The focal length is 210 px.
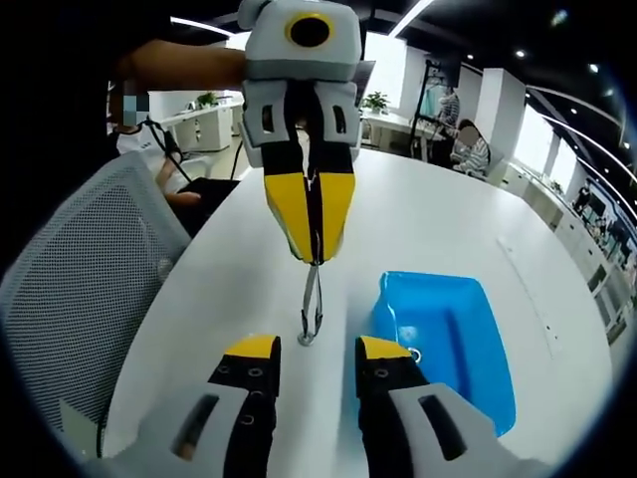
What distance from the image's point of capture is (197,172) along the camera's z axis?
0.90 metres

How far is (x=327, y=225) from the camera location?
107 mm

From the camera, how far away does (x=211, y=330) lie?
0.17 metres

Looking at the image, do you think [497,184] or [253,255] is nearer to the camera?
[253,255]

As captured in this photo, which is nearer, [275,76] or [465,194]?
[275,76]

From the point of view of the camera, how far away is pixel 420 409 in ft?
0.15

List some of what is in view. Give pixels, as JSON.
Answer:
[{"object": "tweezers", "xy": [311, 289]}]

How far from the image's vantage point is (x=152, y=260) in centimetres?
21.2

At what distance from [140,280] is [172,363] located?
12.4 cm

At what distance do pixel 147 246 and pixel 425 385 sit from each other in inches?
12.00

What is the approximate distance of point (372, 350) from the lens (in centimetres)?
8.9

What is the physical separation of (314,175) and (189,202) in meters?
0.75

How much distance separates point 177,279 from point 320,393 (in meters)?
0.20

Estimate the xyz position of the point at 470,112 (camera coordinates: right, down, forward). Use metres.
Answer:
(2.954, -2.586, 2.732)

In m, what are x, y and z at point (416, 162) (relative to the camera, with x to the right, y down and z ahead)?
(0.351, -0.293, 0.669)

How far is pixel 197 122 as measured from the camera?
9.140 ft

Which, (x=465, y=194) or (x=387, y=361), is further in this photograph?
(x=465, y=194)

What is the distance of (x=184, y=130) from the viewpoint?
8.929 ft
